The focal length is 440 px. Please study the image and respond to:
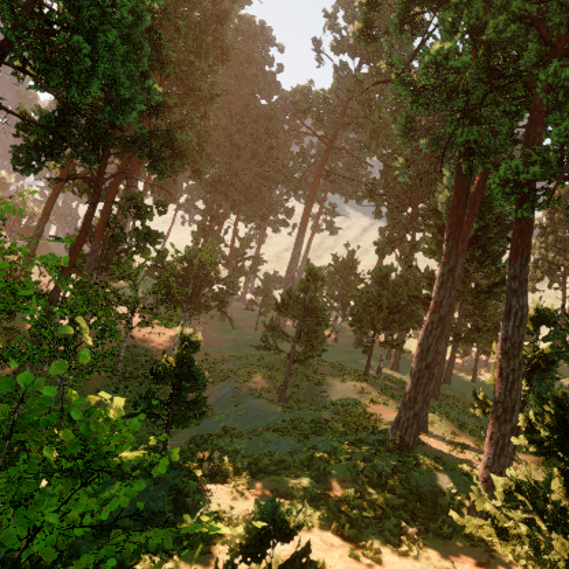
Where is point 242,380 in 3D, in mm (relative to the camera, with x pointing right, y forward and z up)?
(-2585, 30125, -6334)

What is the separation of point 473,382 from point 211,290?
28519mm

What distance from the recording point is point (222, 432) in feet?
73.7

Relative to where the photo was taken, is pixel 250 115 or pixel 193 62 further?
pixel 250 115

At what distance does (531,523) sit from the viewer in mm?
6703

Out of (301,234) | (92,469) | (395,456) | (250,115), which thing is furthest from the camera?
(250,115)

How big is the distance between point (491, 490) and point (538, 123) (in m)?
10.7

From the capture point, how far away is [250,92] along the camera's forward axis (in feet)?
173

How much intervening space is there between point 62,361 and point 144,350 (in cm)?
3418

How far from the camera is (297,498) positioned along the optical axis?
39.9 feet

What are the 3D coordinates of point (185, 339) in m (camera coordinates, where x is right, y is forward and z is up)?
(-2.53, 12.00, -1.42)

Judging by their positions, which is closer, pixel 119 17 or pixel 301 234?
pixel 119 17

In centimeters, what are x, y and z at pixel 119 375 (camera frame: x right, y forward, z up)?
(-992, 2871, -549)

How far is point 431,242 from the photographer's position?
3250cm

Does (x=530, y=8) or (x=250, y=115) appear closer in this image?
(x=530, y=8)

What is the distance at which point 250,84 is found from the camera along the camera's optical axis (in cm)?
5393

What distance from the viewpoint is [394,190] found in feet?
142

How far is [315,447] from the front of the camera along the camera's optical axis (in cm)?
1713

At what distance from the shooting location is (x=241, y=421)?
23324 mm

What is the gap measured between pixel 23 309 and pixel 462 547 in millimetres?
11191

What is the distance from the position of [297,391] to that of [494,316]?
2594cm

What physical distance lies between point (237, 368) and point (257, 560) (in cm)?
2984

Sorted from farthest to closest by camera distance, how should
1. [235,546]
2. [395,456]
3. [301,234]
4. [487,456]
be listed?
[301,234]
[395,456]
[487,456]
[235,546]
